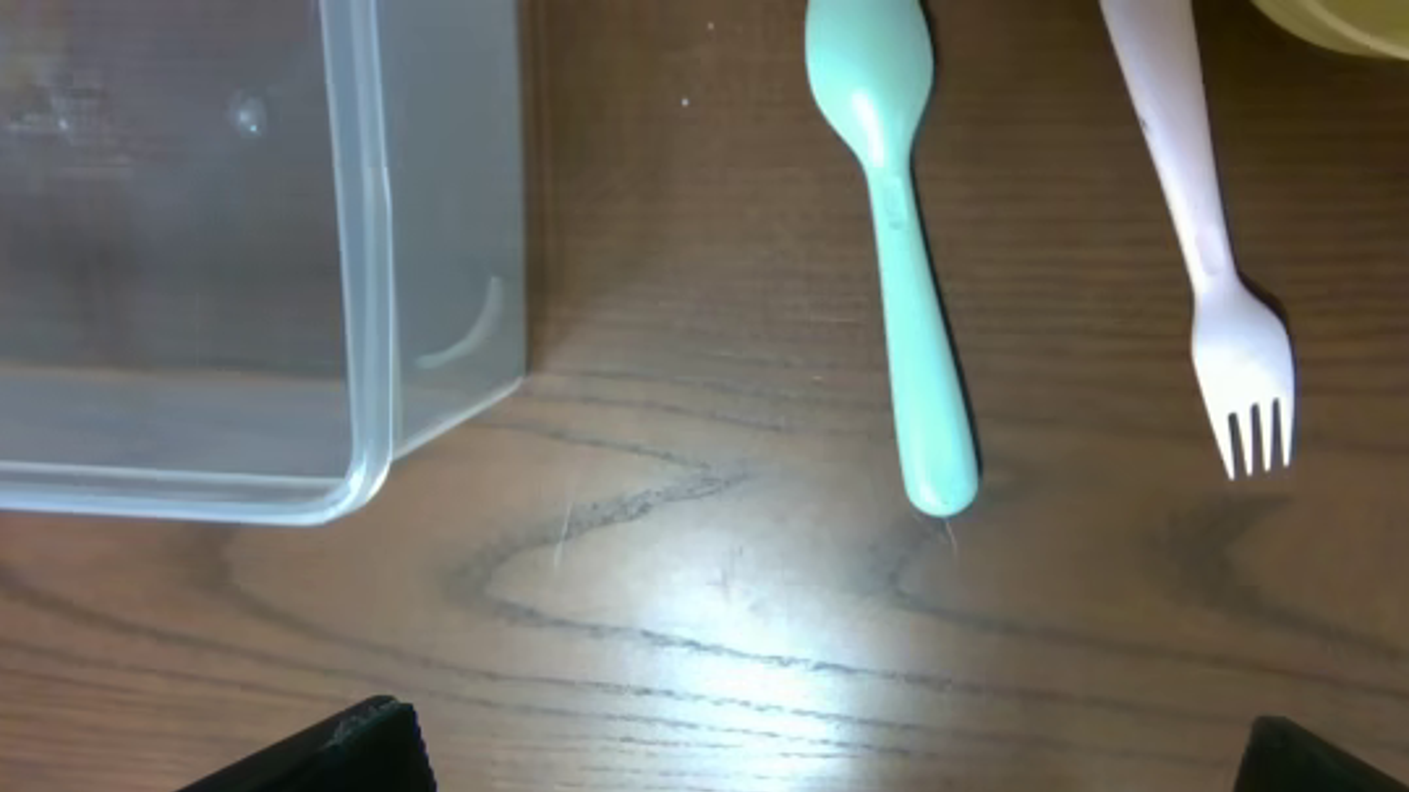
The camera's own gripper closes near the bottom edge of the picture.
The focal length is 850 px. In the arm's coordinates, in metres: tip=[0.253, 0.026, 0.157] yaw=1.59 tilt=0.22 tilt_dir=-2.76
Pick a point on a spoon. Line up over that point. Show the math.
Spoon: pixel (887, 113)
Where the gripper would land: (865, 458)
Error right in the image ≈ 0.004 m
Error up in the image ≈ 0.098 m
Image right, in the arm's axes = (cos(yaw), sin(yaw)) = (cos(1.59), sin(1.59)) = (-0.019, 1.000)
Image up, in the arm's axes = (-sin(yaw), cos(yaw)) = (-1.000, -0.019)
Move = error right × image right + error up × image up = 0.004 × (-0.019, 1.000) + 0.098 × (-1.000, -0.019) = (-0.098, 0.002) m
Target = tip + move = (0.253, 0.026) + (-0.098, 0.002) = (0.155, 0.028) m
Distance to move = √((-0.098)² + 0.002²) = 0.098 m
Lined up before the move (within 0.02 m)? 0.098 ≥ 0.02, so no
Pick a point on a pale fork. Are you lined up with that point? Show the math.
Pale fork: pixel (1240, 341)
Where the gripper would land: (865, 458)
Error right in the image ≈ 0.103 m
Error up in the image ≈ 0.038 m
Image right, in the arm's axes = (cos(yaw), sin(yaw)) = (cos(1.59), sin(1.59)) = (-0.019, 1.000)
Image up, in the arm's axes = (-sin(yaw), cos(yaw)) = (-1.000, -0.019)
Move = error right × image right + error up × image up = 0.103 × (-0.019, 1.000) + 0.038 × (-1.000, -0.019) = (-0.040, 0.102) m
Target = tip + move = (0.253, 0.026) + (-0.040, 0.102) = (0.213, 0.128) m
Distance to move = √((-0.040)² + 0.102²) = 0.110 m
Lined up (within 0.02 m)? 0.110 ≥ 0.02, so no
